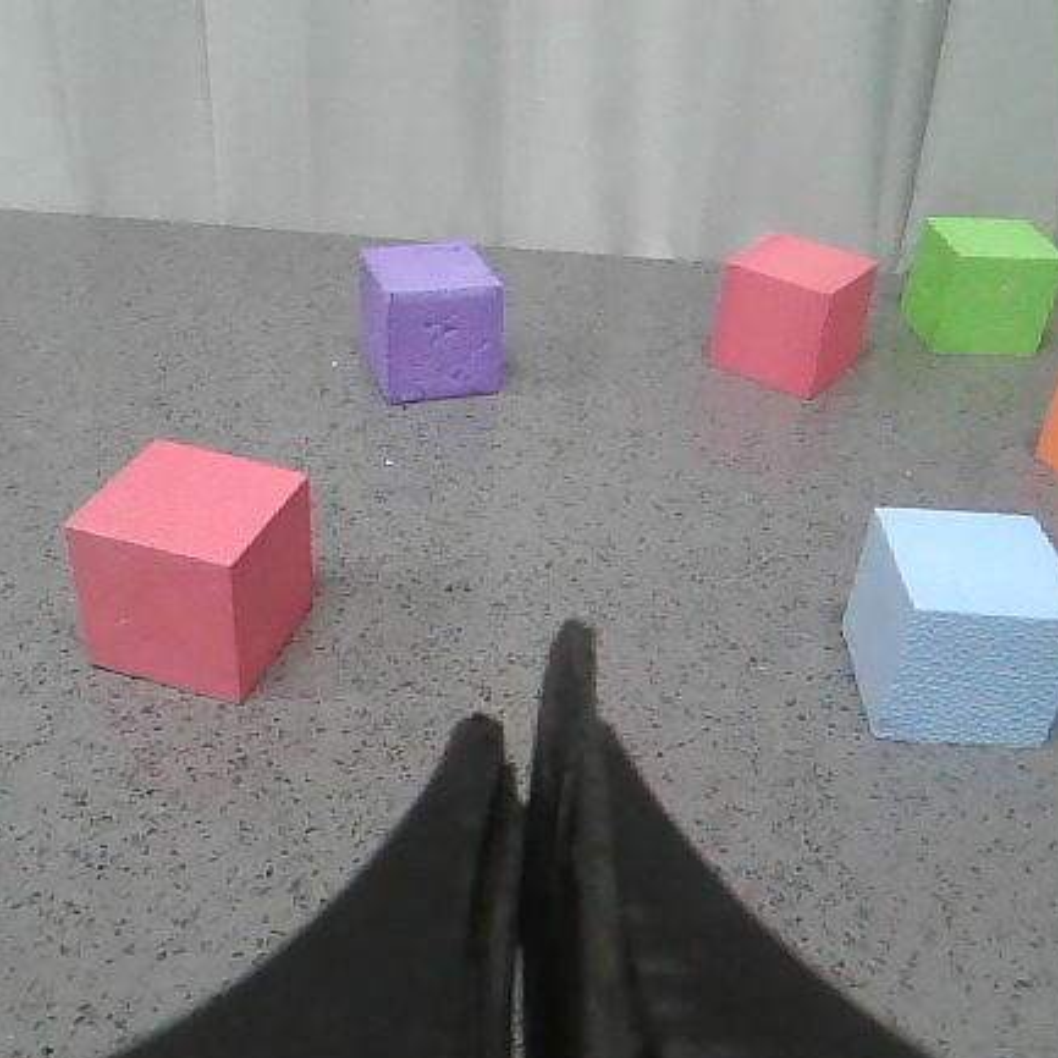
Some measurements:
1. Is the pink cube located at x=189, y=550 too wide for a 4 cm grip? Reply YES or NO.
YES
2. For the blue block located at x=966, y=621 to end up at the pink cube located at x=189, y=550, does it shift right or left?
left
